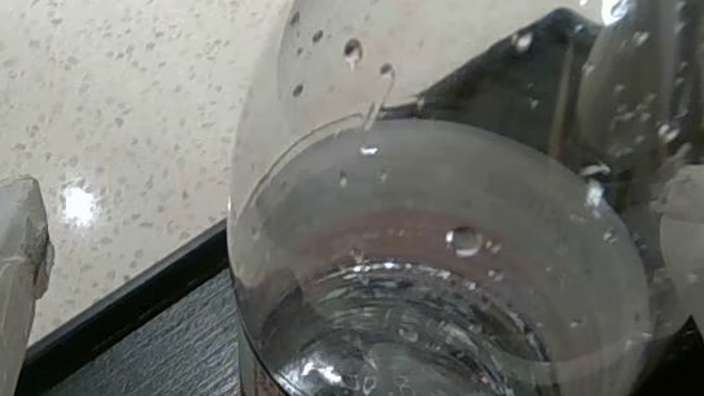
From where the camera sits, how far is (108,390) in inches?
10.01

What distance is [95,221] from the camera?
0.299m

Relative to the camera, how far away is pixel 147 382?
0.844ft

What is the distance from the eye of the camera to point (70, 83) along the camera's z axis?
34.5 cm

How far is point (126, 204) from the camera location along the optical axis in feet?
1.003

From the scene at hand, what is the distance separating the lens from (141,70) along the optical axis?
13.89 inches

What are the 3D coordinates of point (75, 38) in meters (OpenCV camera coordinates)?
(-0.120, -0.069, 0.363)

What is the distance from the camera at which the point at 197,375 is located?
259 millimetres

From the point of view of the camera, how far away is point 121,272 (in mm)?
286

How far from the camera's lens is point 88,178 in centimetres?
31.3
